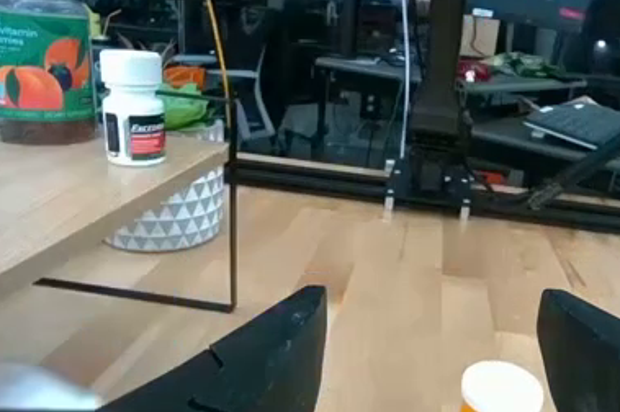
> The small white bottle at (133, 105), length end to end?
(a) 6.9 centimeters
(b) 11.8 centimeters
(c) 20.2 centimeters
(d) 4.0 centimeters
a
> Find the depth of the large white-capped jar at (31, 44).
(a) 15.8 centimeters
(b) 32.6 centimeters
b
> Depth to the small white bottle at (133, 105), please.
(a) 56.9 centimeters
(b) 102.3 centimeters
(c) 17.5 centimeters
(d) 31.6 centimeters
d
